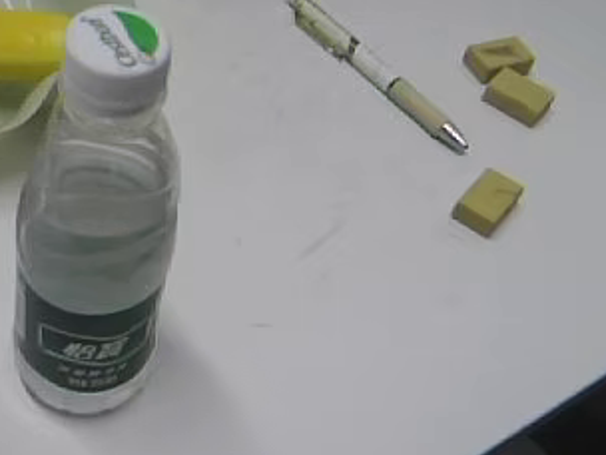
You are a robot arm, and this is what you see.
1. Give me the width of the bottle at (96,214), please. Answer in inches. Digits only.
1.9
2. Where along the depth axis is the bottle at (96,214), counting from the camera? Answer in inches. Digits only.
11.8
